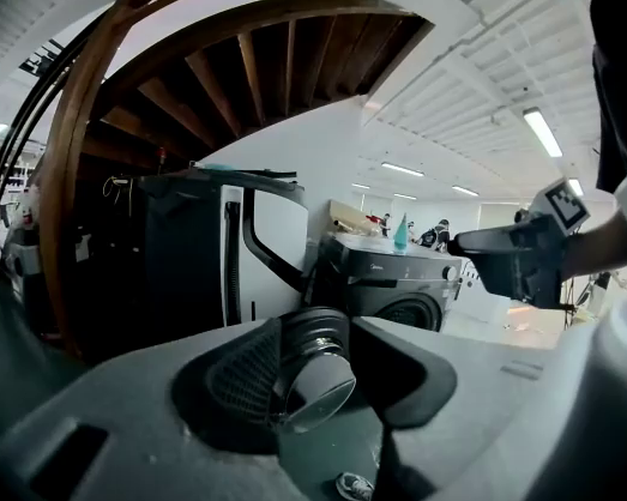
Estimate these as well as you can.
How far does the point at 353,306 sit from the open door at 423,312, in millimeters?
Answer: 364
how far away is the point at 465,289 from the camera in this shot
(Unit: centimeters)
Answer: 254.6
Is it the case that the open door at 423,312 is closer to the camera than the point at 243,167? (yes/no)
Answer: yes
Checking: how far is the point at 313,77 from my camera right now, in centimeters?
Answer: 109.6
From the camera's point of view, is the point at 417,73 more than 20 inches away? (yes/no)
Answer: yes
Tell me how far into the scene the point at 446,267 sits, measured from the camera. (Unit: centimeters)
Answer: 68.0
